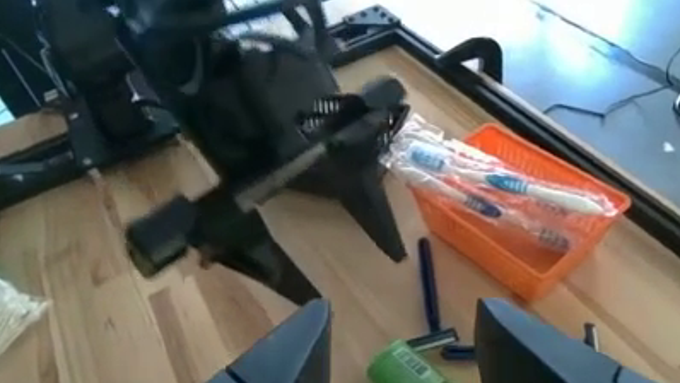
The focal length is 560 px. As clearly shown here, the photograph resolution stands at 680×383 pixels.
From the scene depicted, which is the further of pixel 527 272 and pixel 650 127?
pixel 650 127

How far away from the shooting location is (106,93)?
2.067 ft

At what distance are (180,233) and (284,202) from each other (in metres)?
0.308

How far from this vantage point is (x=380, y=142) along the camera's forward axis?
0.328m

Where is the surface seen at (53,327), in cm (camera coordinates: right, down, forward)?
(-25.8, 12.3, 50.1)

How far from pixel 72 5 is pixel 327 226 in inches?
12.76

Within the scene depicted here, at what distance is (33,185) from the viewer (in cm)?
63.9

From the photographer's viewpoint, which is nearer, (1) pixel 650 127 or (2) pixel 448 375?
(2) pixel 448 375

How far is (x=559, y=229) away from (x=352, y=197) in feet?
0.683

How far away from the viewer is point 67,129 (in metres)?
0.718

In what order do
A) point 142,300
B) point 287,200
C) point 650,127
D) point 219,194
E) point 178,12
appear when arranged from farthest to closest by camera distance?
point 650,127 → point 287,200 → point 142,300 → point 219,194 → point 178,12

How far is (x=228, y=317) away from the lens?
1.575 ft

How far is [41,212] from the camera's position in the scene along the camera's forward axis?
62.0 centimetres

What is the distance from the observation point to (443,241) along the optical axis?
19.76 inches

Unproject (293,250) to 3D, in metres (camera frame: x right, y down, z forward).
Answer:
(-0.044, 0.056, 0.525)

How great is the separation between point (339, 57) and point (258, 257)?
494 mm

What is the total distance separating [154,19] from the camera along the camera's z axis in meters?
0.267

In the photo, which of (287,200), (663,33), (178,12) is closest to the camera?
(178,12)

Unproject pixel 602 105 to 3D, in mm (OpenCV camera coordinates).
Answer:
(938, -307, 1959)

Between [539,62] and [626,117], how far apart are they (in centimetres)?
45.5

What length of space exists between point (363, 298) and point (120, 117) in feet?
1.202

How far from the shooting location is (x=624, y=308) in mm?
426
